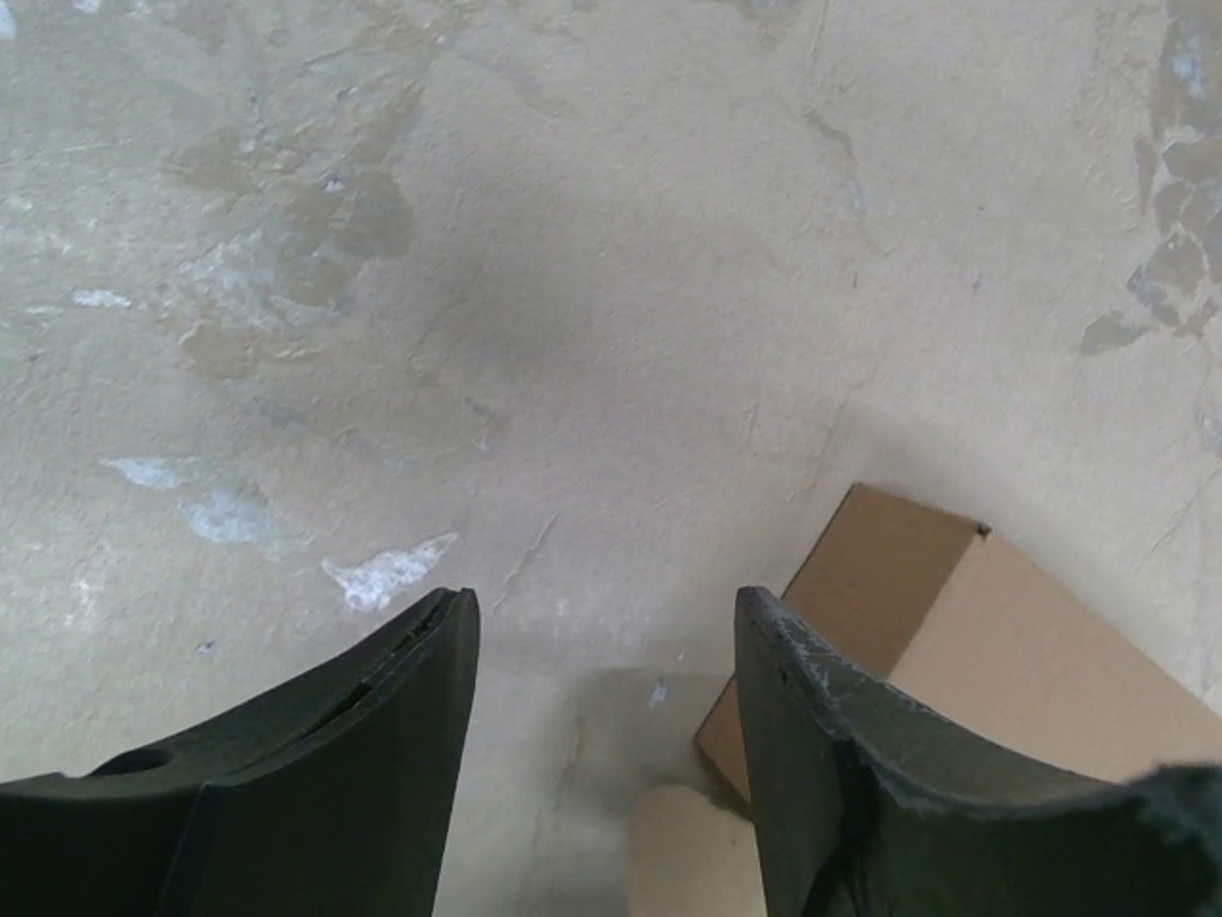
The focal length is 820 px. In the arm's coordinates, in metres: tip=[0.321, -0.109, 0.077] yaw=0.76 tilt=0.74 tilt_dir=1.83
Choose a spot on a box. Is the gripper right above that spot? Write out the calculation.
Box: at (990, 640)
Spot straight below the gripper: (509, 519)
Error right in the picture: about 0.117 m
Error up in the picture: about -0.034 m
Picture right, in the arm's axes = (cos(yaw), sin(yaw)) = (cos(0.76), sin(0.76)) = (0.725, 0.689)
Picture up, in the arm's axes = (-sin(yaw), cos(yaw)) = (-0.689, 0.725)
Move = error right * picture right + error up * picture up = 0.117 * (0.725, 0.689) + (-0.034) * (-0.689, 0.725) = (0.108, 0.056) m
Goal = tip + move = (0.321, -0.109) + (0.108, 0.056) = (0.429, -0.053) m
Length of the move = sqrt(0.108^2 + 0.056^2) = 0.122 m
Lined up (within 0.02 m)? 0.122 >= 0.02, so no
